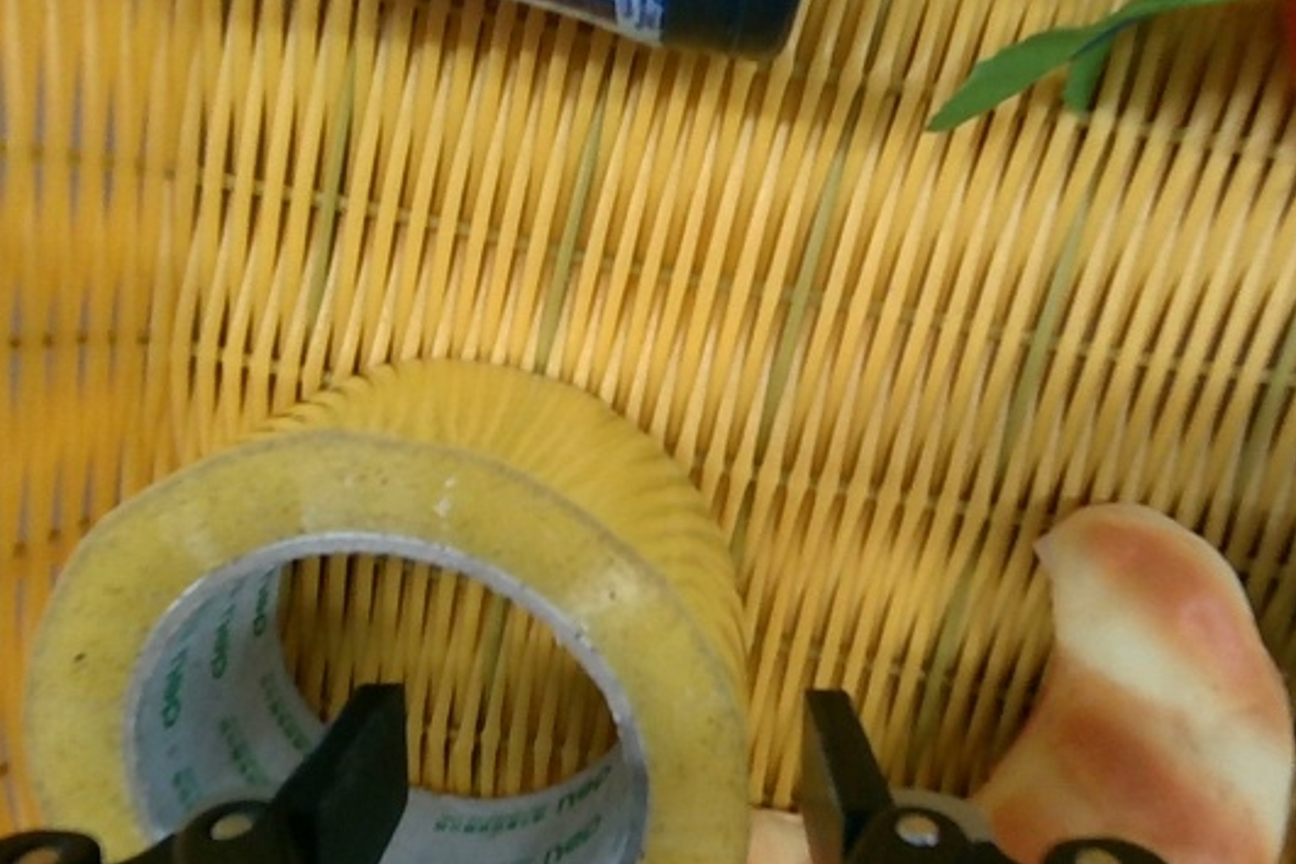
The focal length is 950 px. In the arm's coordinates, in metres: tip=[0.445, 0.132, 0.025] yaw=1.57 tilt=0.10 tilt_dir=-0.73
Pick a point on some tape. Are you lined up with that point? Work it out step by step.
Tape: at (679, 689)
Going straight down, the gripper lands at: (626, 656)
Gap right in the picture ≈ 0.014 m
Gap up in the picture ≈ 0.022 m (as if seen from straight overhead; perspective puts the point's pixel below the landing spot)
Picture right, in the arm's axes = (cos(yaw), sin(yaw)) = (cos(1.57), sin(1.57)) = (0.001, 1.000)
Picture up, in the arm's axes = (-sin(yaw), cos(yaw)) = (-1.000, 0.001)
Move = gap right · picture right + gap up · picture up = 0.014 · (0.001, 1.000) + 0.022 · (-1.000, 0.001) = (-0.022, 0.014) m
Target = tip + move = (0.445, 0.132) + (-0.022, 0.014) = (0.423, 0.146) m
Length of the move = √((-0.022)² + 0.014²) = 0.026 m
Lined up (within 0.02 m)? 0.026 ≥ 0.02, so no
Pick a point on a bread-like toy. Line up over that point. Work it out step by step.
Bread-like toy: at (1141, 704)
Going straight down, the gripper lands at: (626, 656)
Gap right in the picture ≈ 0.090 m
Gap up in the picture ≈ 0.006 m (as if seen from straight overhead; perspective puts the point's pixel below the landing spot)
Picture right, in the arm's axes = (cos(yaw), sin(yaw)) = (cos(1.57), sin(1.57)) = (0.001, 1.000)
Picture up, in the arm's axes = (-sin(yaw), cos(yaw)) = (-1.000, 0.001)
Move = gap right · picture right + gap up · picture up = 0.090 · (0.001, 1.000) + 0.006 · (-1.000, 0.001) = (-0.006, 0.090) m
Target = tip + move = (0.445, 0.132) + (-0.006, 0.090) = (0.439, 0.222) m
Length of the move = √((-0.006)² + 0.090²) = 0.090 m
Already lined up (within 0.02 m)? 0.090 ≥ 0.02, so no
